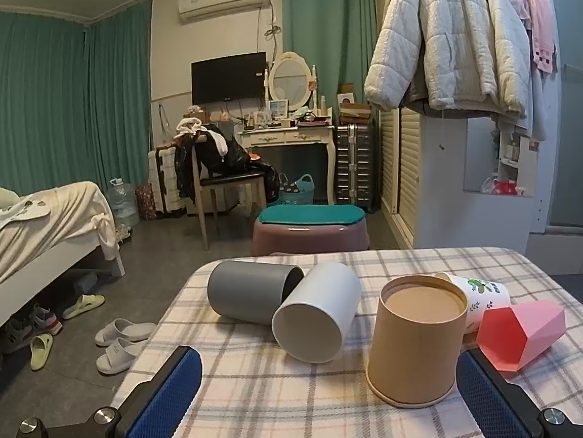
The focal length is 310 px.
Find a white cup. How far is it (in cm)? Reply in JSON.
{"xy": [317, 318], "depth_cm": 27.2}
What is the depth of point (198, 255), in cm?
182.2
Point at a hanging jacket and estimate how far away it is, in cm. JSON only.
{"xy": [451, 41], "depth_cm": 83.3}
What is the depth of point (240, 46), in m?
2.272
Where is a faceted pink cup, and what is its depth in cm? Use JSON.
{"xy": [525, 330], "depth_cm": 23.1}
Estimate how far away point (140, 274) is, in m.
1.607
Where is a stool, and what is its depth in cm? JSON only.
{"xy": [312, 231], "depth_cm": 81.4}
